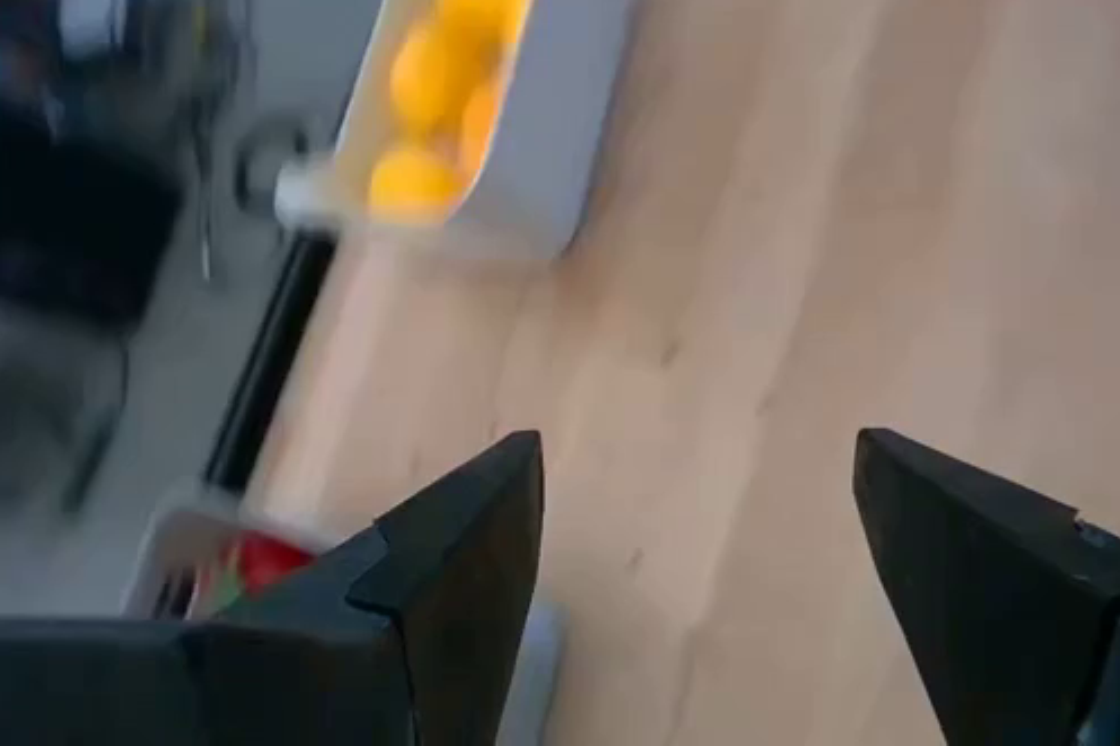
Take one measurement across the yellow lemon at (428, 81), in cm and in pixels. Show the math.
True size ≈ 5.6 cm
Opposite edges: (404, 126), (454, 36)
Apparent size = √((454 − 404)² + (126 − 36)²) = 103 px
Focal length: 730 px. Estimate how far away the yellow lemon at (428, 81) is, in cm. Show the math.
Depth = focal length × true size / apparent size = 730 × 5.6 / 103 = 39.7 cm
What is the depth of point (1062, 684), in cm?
6.2
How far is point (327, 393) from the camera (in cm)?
43.0
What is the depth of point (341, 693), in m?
0.050
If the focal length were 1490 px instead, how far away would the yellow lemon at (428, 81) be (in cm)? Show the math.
Depth = focal length × true size / apparent size = 1490 × 5.6 / 103 = 81.0 cm
